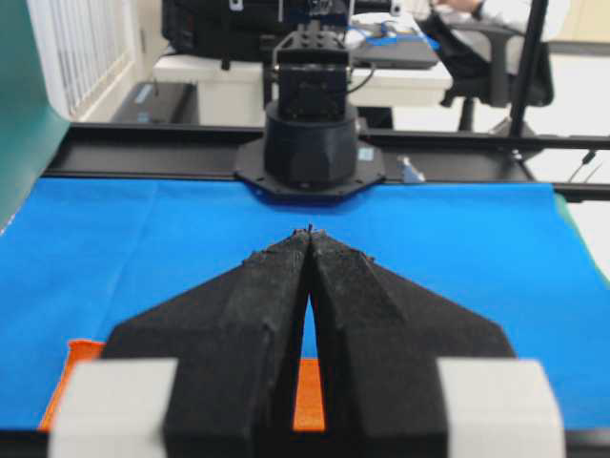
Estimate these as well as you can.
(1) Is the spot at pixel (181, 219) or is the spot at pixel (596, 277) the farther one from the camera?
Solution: the spot at pixel (181, 219)
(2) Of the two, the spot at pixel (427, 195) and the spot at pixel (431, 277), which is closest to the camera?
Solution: the spot at pixel (431, 277)
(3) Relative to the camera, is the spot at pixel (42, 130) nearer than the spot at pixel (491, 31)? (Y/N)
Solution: Y
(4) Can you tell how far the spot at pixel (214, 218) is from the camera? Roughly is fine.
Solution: approx. 75 cm
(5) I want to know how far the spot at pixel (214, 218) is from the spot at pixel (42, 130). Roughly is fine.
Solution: approx. 30 cm
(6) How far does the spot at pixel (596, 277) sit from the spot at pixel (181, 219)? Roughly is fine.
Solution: approx. 47 cm
